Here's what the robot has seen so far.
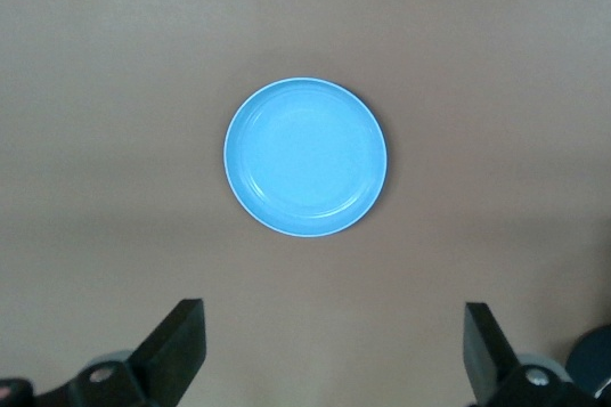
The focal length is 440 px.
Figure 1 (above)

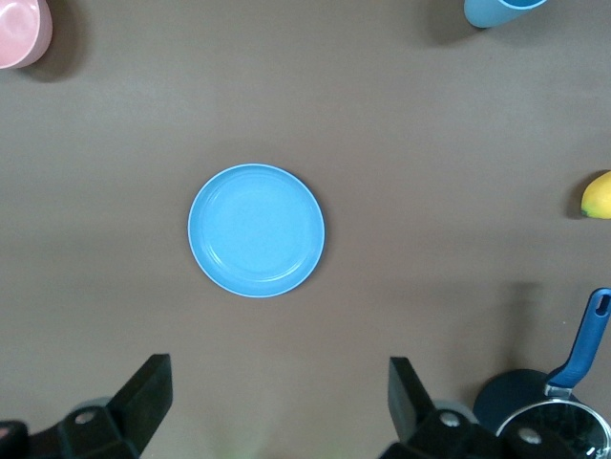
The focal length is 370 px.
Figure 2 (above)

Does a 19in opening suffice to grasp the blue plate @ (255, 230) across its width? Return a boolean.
true
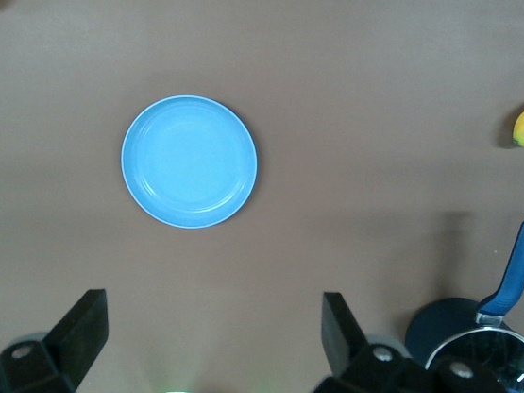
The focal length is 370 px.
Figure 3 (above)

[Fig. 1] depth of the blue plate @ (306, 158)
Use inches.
21.9in
